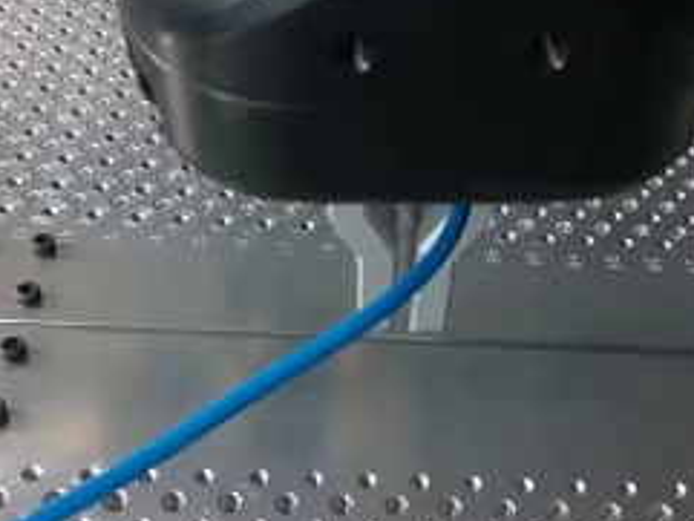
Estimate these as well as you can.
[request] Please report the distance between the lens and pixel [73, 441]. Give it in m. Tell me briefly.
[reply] Its depth is about 0.320 m.
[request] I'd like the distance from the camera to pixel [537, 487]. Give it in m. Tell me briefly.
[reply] Roughly 0.330 m.
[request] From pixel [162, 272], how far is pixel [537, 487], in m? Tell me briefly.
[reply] Somewhere around 0.182 m.
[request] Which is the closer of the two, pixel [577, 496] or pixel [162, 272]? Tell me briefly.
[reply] pixel [577, 496]
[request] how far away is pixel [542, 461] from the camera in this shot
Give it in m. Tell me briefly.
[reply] Pixel [542, 461] sits about 0.338 m away.
